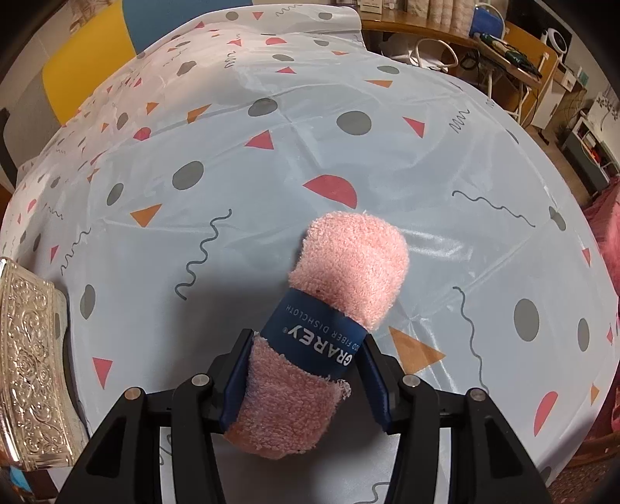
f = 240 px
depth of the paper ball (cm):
Can't see any paper ball.
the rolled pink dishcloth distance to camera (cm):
10
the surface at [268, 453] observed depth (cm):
7
